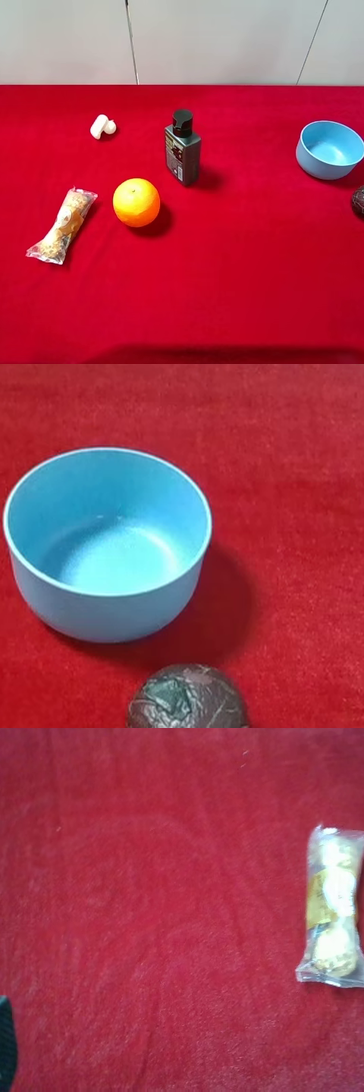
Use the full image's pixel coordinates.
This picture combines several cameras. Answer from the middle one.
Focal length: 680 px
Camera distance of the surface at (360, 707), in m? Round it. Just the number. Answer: 0.42
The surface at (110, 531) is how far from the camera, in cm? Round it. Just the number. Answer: 49
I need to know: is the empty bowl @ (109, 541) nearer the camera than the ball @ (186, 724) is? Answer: no
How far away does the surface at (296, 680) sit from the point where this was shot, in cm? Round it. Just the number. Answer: 43
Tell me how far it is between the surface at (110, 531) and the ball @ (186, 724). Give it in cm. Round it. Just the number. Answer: 19
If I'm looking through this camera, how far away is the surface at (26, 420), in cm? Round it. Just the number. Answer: 59
